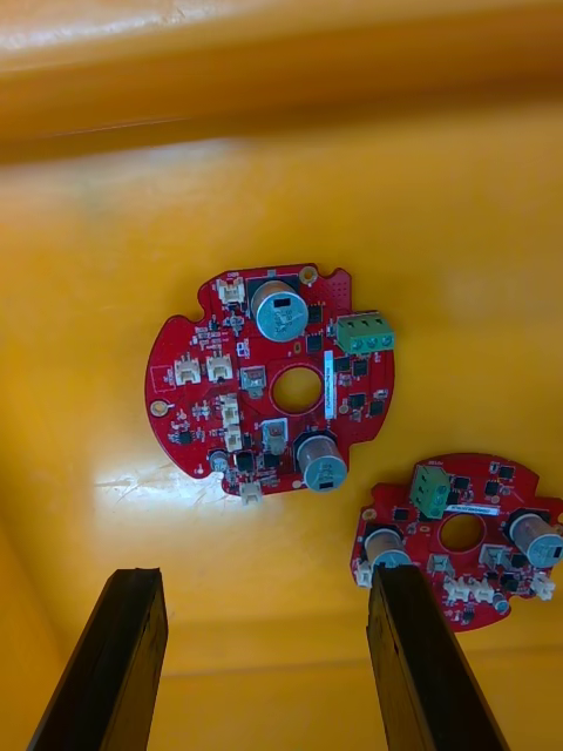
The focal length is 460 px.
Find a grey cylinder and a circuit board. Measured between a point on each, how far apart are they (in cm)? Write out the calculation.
Grey cylinder: at (321, 465), depth ≈ 16.4 cm
Circuit board: at (214, 392), depth ≈ 16.3 cm
Gap across the image ≈ 4.6 cm
Depth gap = 16.4 − 16.3 = 0.1 cm
Distance = √(gap across the image² + depth gap²) = √(4.6² + 0.1²) = 4.6 cm
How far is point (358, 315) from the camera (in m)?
0.161
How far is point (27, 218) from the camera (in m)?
0.150
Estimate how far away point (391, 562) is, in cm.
18.3
